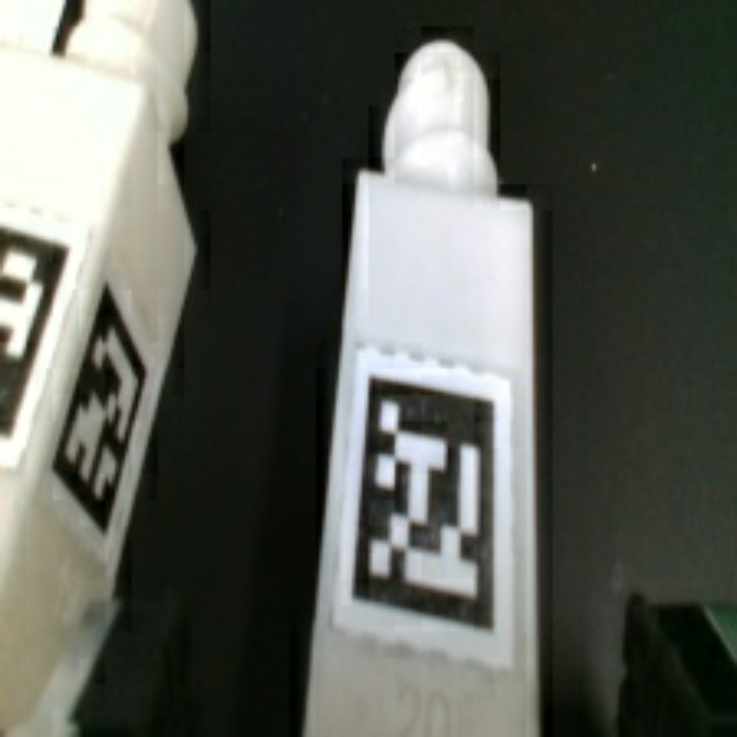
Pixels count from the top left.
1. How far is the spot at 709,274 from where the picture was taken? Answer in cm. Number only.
12.3
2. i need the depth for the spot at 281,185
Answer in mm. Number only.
127
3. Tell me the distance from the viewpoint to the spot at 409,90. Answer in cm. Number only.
10.4
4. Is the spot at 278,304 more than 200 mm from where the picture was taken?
No.
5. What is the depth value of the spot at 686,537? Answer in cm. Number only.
10.6
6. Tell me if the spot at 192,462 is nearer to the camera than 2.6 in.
No.
